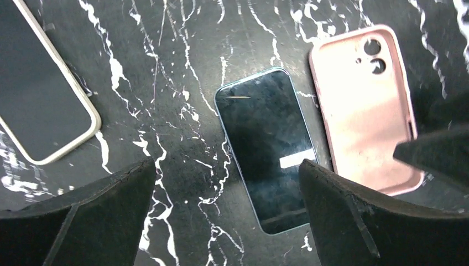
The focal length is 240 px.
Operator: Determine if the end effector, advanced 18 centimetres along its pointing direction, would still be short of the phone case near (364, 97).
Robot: No.
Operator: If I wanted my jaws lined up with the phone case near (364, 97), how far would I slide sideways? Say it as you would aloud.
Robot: Twelve centimetres right.
